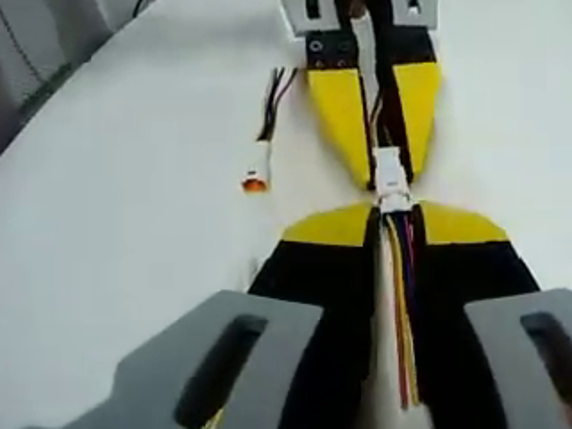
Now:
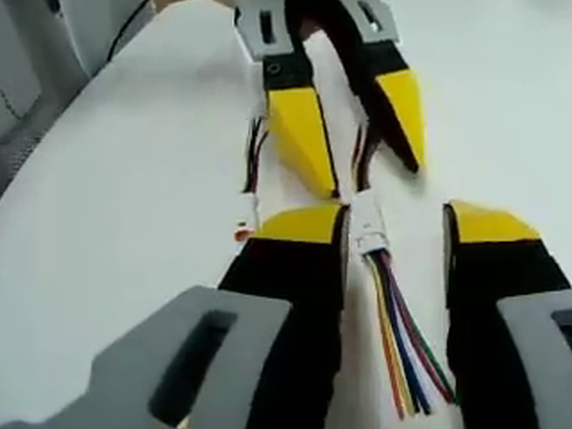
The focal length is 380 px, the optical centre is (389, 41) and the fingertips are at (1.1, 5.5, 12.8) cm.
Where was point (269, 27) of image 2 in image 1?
[314, 1]
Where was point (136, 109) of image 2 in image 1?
[159, 65]
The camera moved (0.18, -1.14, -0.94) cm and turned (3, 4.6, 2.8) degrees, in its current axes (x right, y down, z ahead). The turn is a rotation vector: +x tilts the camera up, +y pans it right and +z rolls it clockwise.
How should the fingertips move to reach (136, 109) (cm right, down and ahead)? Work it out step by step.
Match in image 1: (159, 65)
Lens distortion: too large to triangulate
Depth ≈ 24.2 cm
Right of the camera ≈ -19.5 cm
Down from the camera ≈ 5.2 cm
Offset = (right, down, depth) - fingertips = (-19.5, 5.2, 24.2) - (1.1, 5.5, 12.8) = (-20.6, -0.3, 11.4) cm
Between the fingers? no
